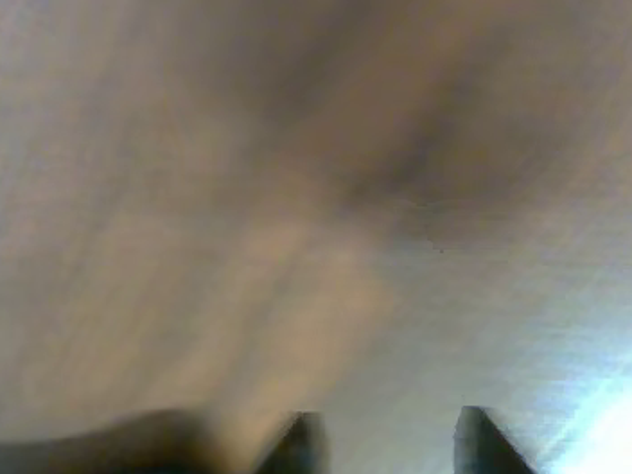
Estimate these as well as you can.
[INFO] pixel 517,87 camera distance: 12.3 centimetres
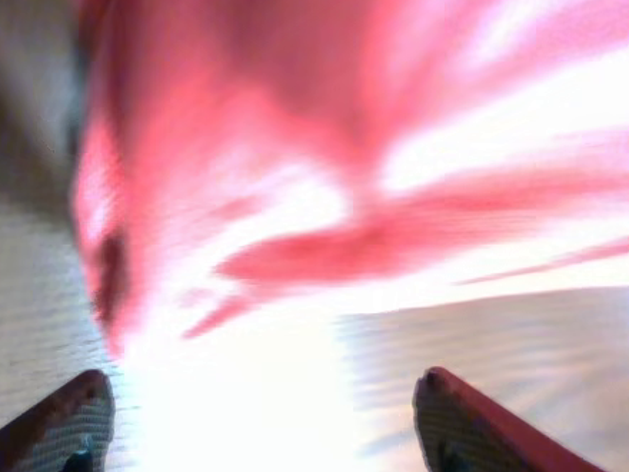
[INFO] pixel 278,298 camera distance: 13.1 centimetres
